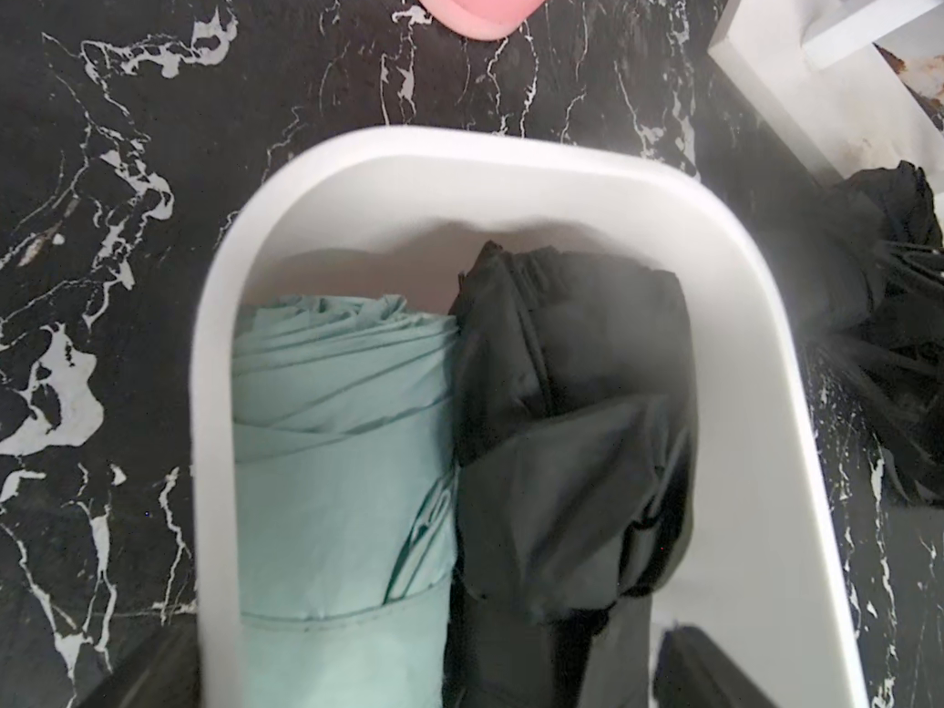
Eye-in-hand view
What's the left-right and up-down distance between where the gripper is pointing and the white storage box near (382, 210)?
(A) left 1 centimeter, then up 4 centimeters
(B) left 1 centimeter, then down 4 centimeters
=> A
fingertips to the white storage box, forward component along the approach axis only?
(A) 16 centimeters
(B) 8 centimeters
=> B
